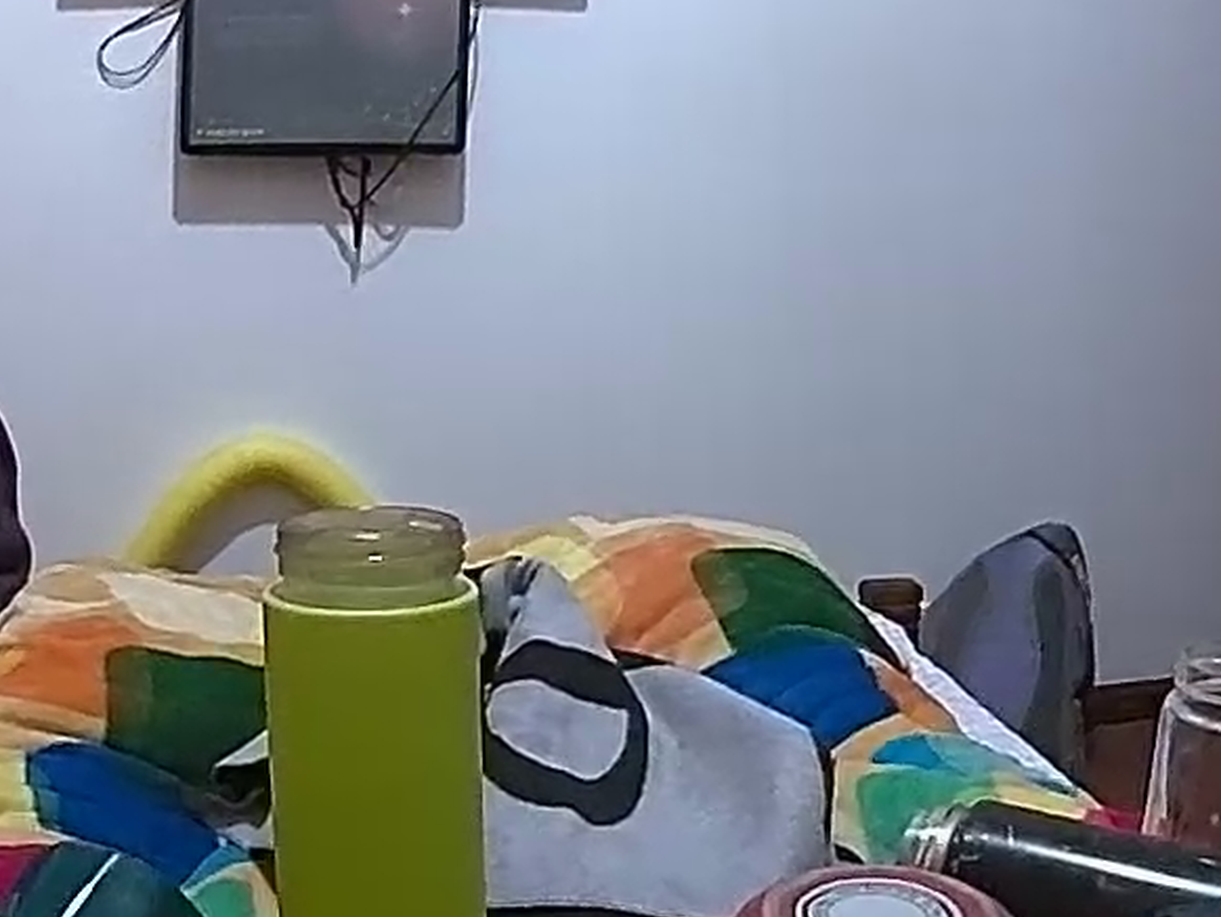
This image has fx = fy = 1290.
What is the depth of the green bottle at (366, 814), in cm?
36.9
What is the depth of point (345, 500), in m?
1.867
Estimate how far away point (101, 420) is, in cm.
178.1
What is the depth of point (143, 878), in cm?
36.2
